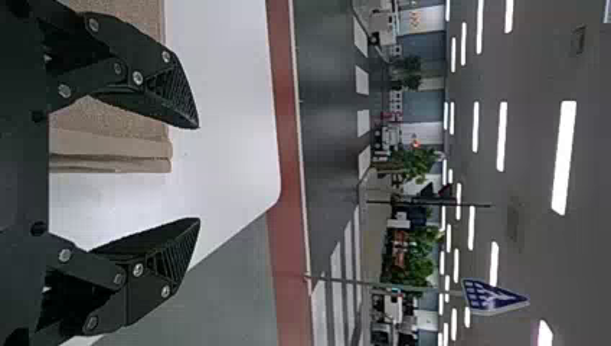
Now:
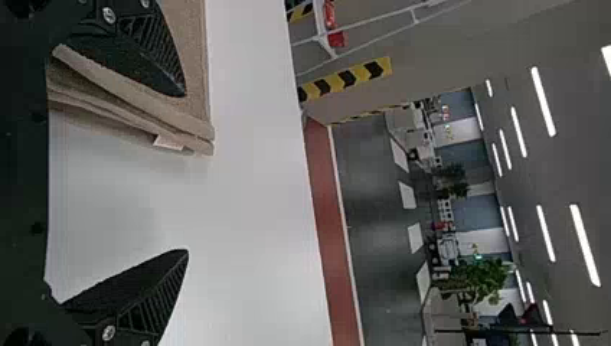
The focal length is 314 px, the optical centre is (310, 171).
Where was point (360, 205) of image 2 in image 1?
[316, 87]
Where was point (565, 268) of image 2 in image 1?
[482, 158]
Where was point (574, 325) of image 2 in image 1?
[475, 199]
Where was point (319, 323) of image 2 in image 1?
[267, 127]
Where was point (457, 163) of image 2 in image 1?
[415, 55]
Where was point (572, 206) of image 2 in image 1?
[502, 103]
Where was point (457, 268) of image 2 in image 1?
[395, 153]
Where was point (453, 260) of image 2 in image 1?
[393, 146]
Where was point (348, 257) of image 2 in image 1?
[297, 130]
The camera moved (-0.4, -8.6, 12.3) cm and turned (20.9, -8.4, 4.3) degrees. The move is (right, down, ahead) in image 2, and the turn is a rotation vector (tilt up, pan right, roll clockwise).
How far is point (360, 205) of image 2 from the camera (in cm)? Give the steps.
Match in image 1: (316, 87)
Lens distortion: small
With the camera's turn undone = (316, 87) rotated by (-20.9, 8.4, -4.3) degrees = (360, 201)
Shift in y = 201 - 205 = -4 px, too small to triangulate
Depth: about 374.3 cm
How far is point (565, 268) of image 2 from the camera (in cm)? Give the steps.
Match in image 1: (482, 158)
Lens distortion: small
With the camera's turn undone = (482, 158) rotated by (-20.9, 8.4, -4.3) degrees = (561, 264)
Shift in x = 561 - 565 = -4 px, too small to triangulate
Depth: about 615.6 cm
